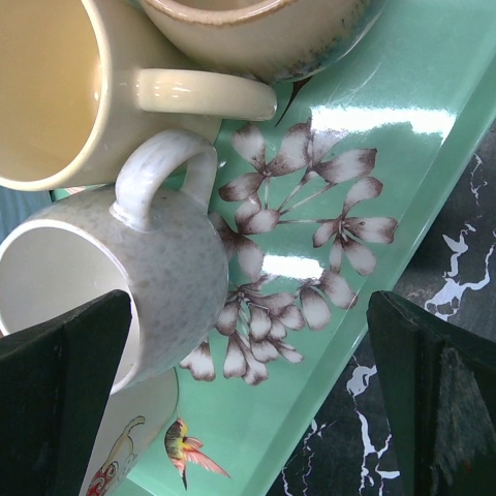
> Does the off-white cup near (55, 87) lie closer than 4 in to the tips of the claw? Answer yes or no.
no
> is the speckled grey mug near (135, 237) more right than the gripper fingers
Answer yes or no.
no
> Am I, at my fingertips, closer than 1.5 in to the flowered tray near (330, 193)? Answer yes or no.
no
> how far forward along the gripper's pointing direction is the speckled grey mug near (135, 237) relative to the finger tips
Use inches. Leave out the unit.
0.9
